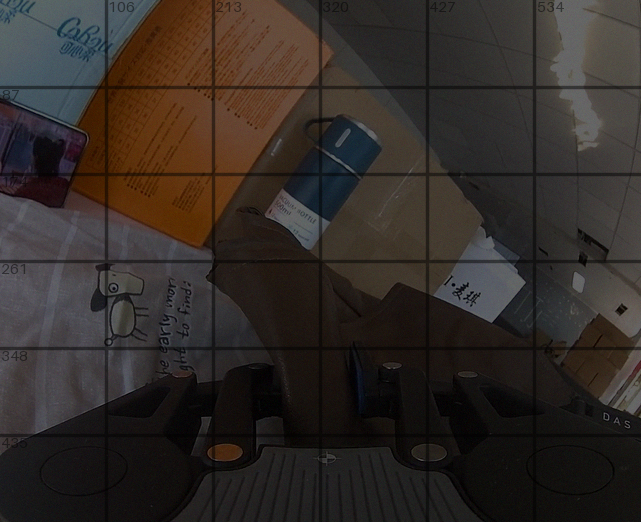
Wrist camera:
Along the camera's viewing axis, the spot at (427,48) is 8.8 ft out.
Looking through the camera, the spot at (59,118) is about 0.7 ft away.
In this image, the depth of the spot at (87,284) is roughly 0.5 ft.
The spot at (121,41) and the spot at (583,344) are 13.1 ft apart.
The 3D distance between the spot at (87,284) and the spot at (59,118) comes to 0.5 ft.
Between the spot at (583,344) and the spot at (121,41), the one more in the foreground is the spot at (121,41).
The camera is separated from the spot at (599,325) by 9.0 ft.
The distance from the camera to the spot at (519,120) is 8.8 ft.
